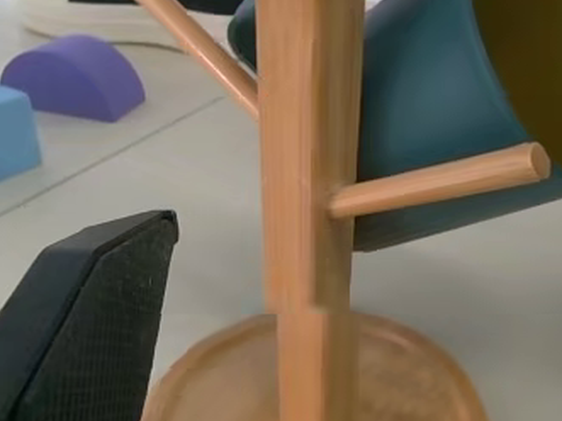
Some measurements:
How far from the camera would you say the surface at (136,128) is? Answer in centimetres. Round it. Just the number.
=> 49
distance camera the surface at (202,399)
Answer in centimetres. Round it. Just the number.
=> 26
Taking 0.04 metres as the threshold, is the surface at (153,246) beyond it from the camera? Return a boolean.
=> True
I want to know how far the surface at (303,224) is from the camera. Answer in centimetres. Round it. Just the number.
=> 19
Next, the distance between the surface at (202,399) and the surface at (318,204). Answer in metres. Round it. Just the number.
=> 0.11
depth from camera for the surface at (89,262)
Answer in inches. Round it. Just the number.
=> 3
